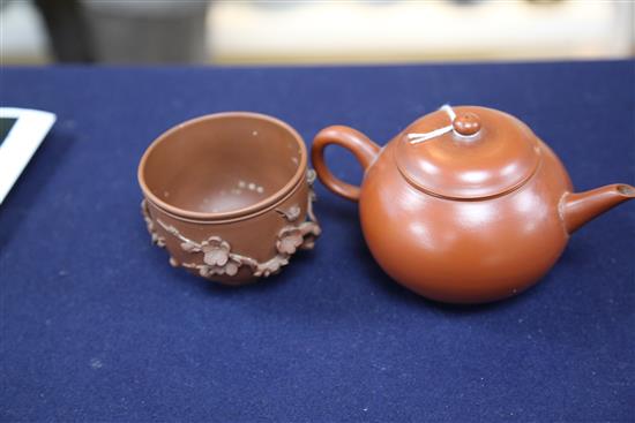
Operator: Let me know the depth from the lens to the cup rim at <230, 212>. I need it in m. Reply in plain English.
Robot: The cup rim at <230, 212> is at a depth of 0.426 m.
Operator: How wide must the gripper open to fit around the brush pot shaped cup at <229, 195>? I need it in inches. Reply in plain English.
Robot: A grasp on the brush pot shaped cup at <229, 195> requires a jaw opening of about 3.4 in.
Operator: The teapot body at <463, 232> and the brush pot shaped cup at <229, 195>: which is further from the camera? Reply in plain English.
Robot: As for the teapot body at <463, 232> and the brush pot shaped cup at <229, 195>, the farther away is the brush pot shaped cup.
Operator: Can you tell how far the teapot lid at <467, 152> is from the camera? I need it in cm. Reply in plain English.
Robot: The camera sees the teapot lid at <467, 152> at a depth of 41.5 cm.
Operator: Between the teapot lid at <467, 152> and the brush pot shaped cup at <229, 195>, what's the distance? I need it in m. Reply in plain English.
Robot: The distance separating the teapot lid at <467, 152> and the brush pot shaped cup at <229, 195> is roughly 0.150 m.
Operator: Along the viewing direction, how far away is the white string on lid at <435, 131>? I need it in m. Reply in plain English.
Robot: From where the picture was taken, the white string on lid at <435, 131> is about 0.425 m away.
